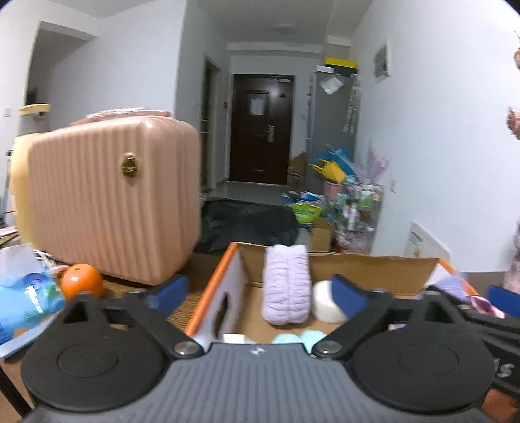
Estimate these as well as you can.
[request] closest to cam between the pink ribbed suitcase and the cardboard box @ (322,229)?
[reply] pink ribbed suitcase
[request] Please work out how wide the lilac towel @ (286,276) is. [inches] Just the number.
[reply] 2.2
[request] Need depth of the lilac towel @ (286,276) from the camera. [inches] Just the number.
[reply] 10.8
